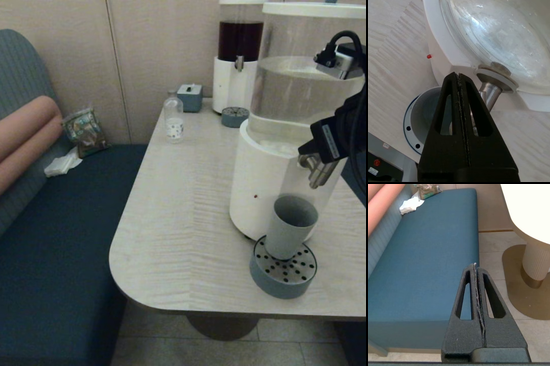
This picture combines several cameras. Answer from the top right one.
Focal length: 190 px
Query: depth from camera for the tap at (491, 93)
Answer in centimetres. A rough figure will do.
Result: 14 centimetres
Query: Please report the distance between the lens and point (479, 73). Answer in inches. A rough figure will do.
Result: 5 inches
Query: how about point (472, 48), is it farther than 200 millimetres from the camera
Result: no
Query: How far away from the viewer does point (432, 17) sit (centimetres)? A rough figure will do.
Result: 14 centimetres
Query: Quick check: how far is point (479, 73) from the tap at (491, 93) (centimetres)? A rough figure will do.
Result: 2 centimetres
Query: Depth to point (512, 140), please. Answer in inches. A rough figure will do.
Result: 15 inches
